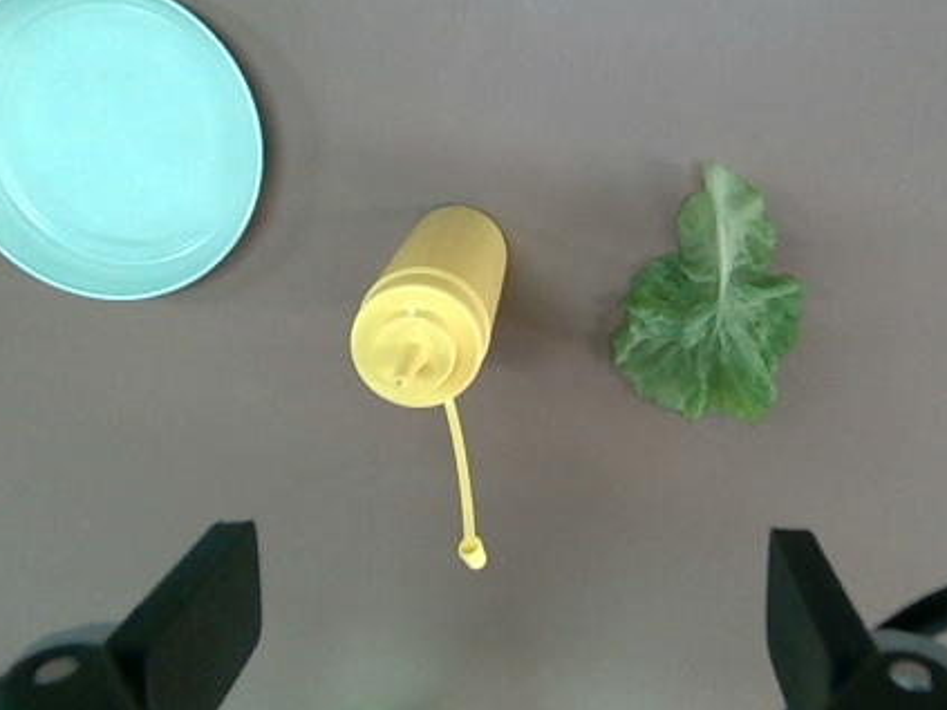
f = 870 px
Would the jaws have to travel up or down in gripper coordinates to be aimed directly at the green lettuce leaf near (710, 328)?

In the tool frame, pointing straight at the green lettuce leaf near (710, 328) requires the gripper to move down.

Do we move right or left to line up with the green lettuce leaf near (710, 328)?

Right, judging by the image.

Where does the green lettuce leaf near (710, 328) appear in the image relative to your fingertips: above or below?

In the image, the green lettuce leaf near (710, 328) is above the fingertips.

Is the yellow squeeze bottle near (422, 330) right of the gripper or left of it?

For the yellow squeeze bottle near (422, 330), it's left.

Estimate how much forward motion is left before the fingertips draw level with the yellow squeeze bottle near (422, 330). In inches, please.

The yellow squeeze bottle near (422, 330) is 9.0 inches ahead.

